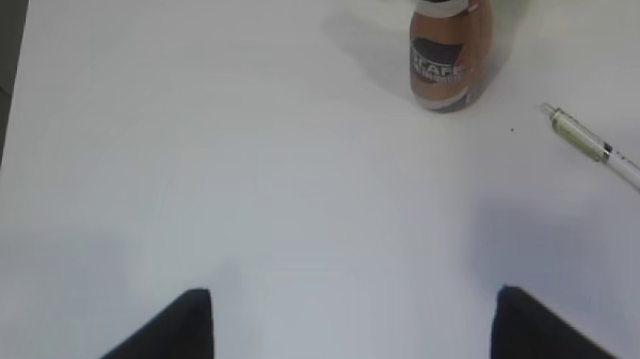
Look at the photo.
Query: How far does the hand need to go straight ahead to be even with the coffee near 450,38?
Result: 26.1 centimeters
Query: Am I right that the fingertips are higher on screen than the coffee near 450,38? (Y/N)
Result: N
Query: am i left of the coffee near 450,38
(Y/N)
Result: Y
